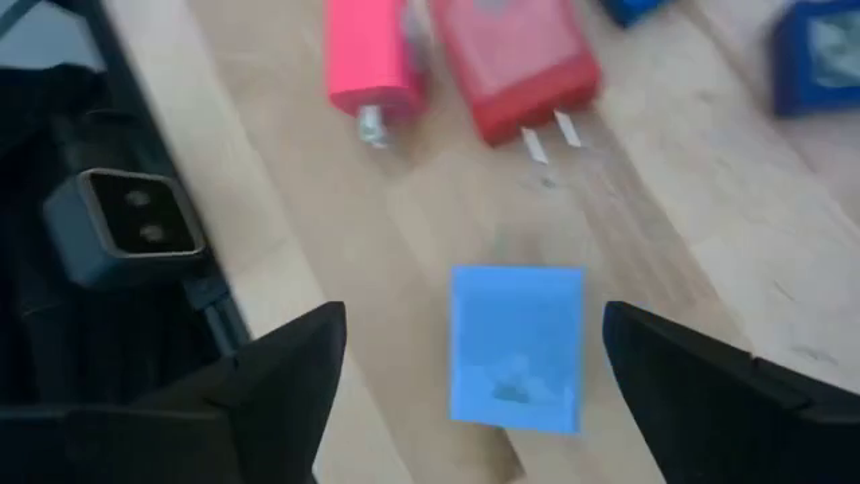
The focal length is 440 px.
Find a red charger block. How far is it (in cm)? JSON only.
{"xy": [518, 51], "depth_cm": 14.5}
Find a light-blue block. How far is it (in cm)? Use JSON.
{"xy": [515, 303], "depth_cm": 14.3}
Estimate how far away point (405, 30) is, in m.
0.159
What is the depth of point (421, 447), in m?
0.185
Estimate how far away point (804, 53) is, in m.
0.134
